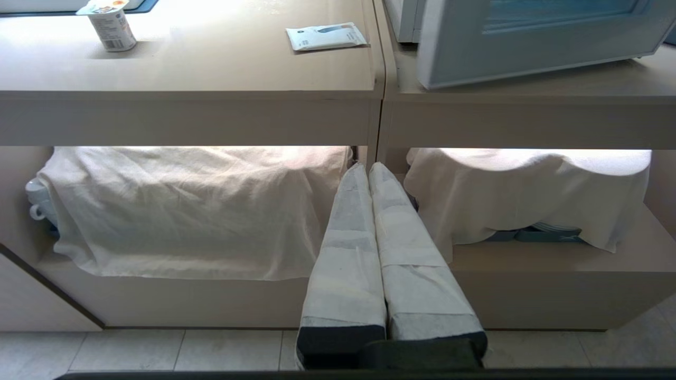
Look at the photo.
Work out how far the point at (309, 230) is from the camera's viewpoint. Give it in metres. Just the number.
0.801

From the camera, how far is the point at (77, 83) (metres)? Just the number.
0.483

Check which of the point at (140, 201) and the point at (152, 127) is farther from the camera.
point at (140, 201)

What's the z-distance of the point at (39, 21) from the camera (metres)? Just the number.
0.643

